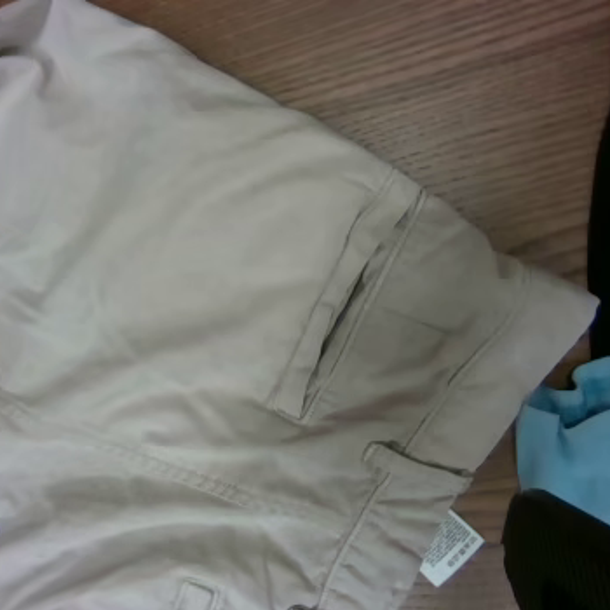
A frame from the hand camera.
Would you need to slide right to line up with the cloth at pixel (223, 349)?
Nope.

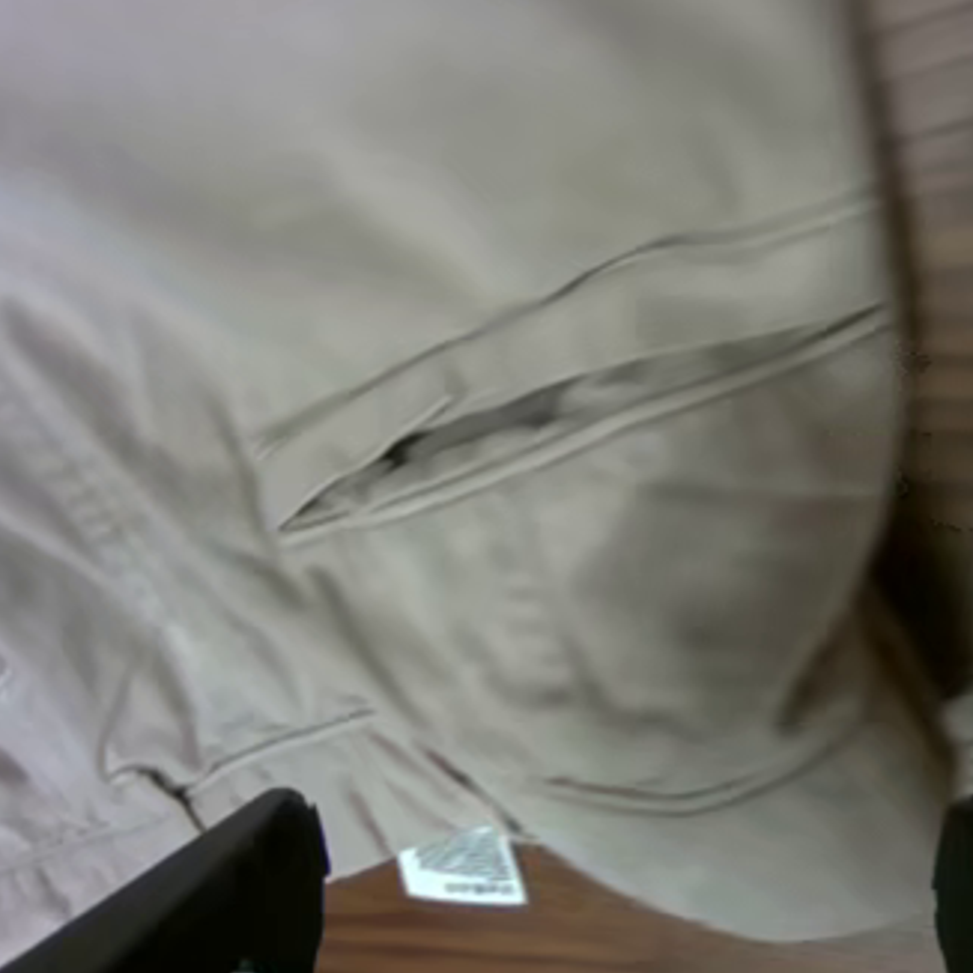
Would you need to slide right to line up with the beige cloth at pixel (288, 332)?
Nope.

